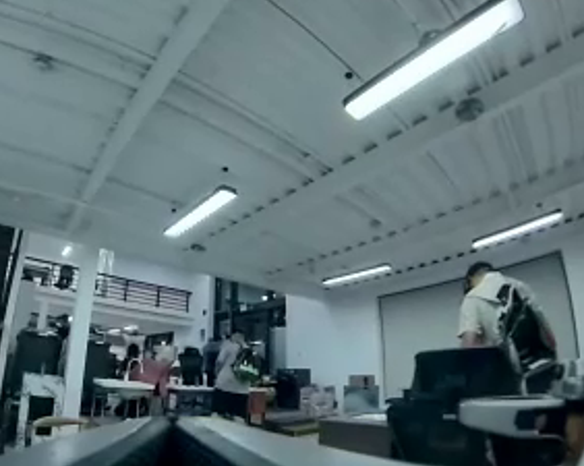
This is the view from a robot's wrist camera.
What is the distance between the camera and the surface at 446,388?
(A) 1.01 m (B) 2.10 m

(A) 1.01 m

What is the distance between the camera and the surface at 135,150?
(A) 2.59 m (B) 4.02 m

(A) 2.59 m

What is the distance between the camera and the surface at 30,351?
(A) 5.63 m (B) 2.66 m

(B) 2.66 m

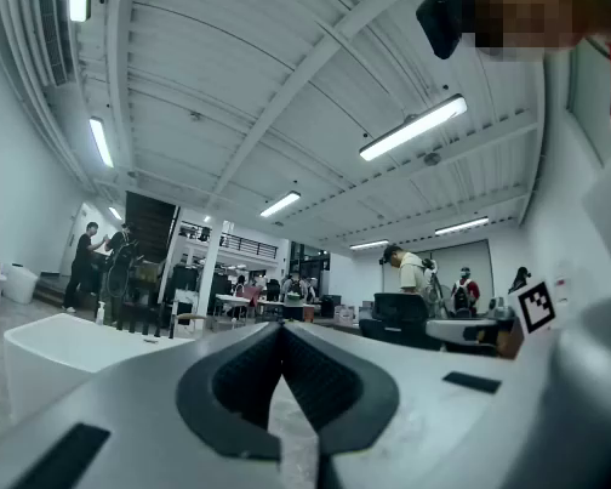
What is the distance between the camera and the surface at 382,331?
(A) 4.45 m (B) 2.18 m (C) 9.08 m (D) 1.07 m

(D) 1.07 m

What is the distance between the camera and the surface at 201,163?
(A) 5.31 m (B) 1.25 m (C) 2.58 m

(C) 2.58 m

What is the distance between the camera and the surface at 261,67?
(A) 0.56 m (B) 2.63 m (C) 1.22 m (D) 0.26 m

(C) 1.22 m

